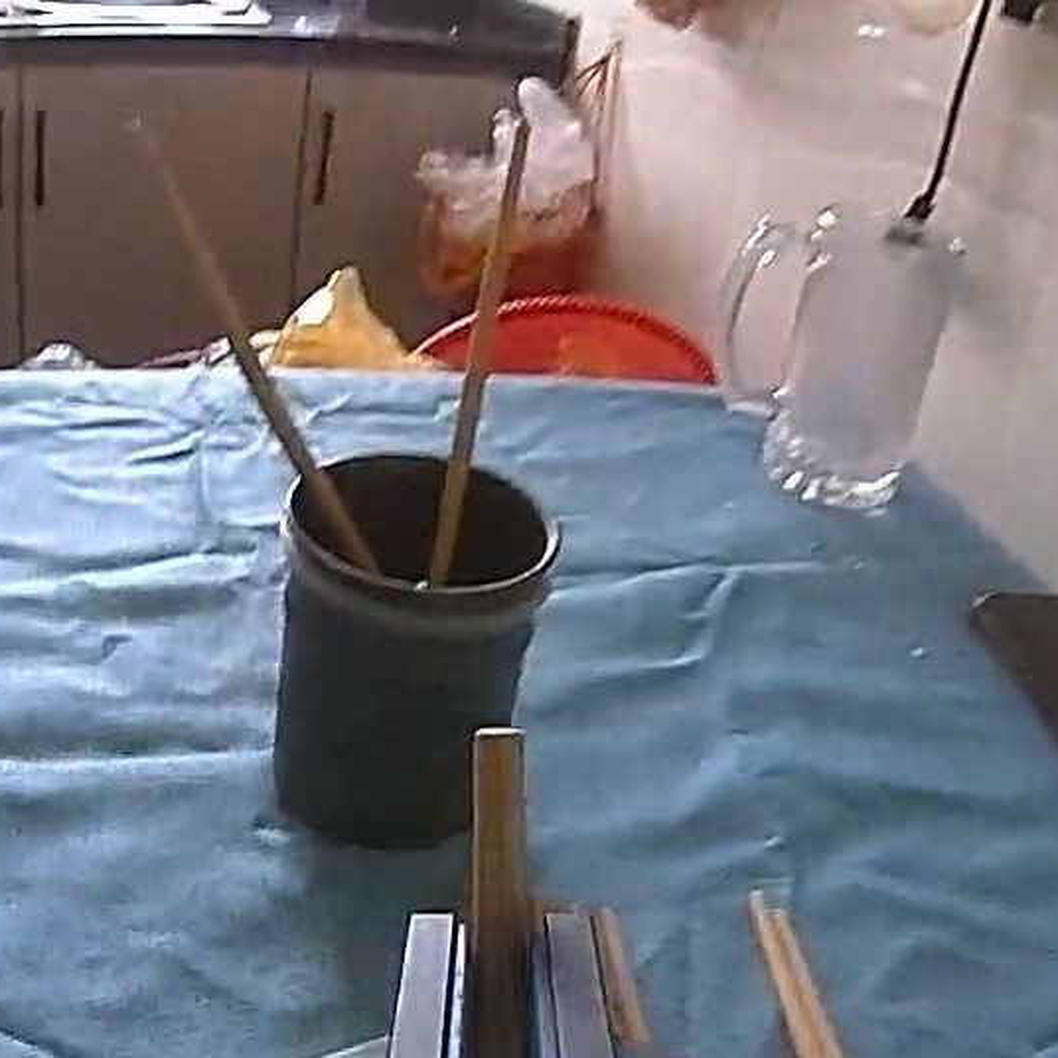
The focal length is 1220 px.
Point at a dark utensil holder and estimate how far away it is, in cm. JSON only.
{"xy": [413, 666], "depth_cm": 34.0}
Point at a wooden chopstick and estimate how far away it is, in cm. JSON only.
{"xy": [498, 861], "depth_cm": 13.4}
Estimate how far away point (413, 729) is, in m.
0.355
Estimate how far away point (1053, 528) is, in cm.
74.7
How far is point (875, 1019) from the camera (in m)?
0.350
